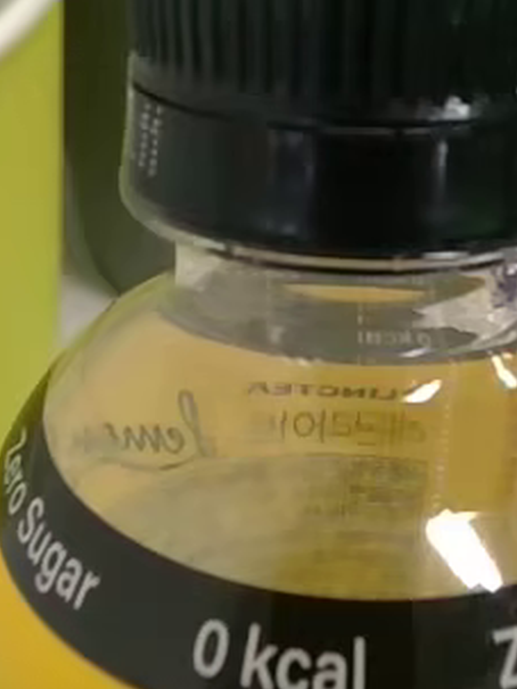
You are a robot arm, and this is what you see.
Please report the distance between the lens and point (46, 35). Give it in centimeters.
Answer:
19.5 centimeters
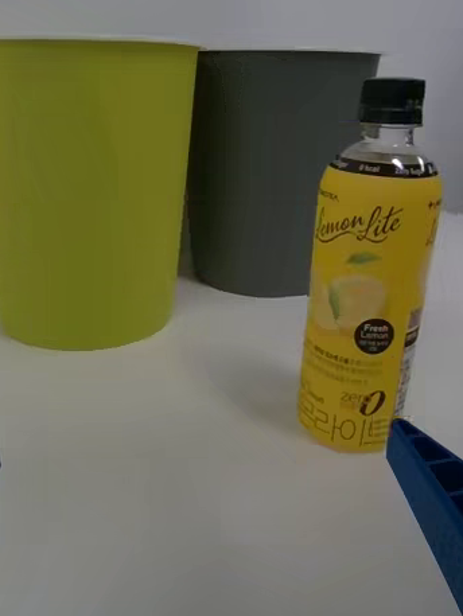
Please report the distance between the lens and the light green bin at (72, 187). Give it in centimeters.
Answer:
35.9 centimeters
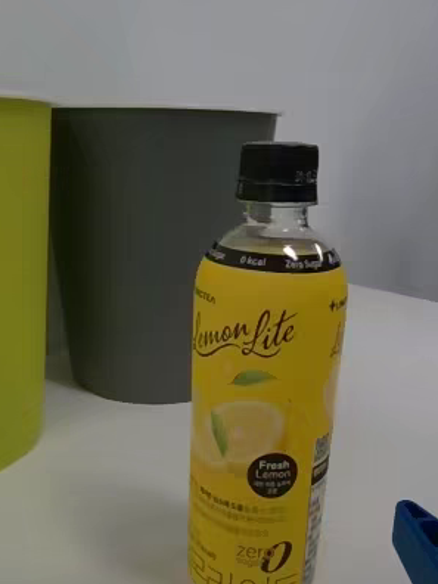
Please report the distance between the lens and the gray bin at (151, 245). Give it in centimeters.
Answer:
43.4 centimeters
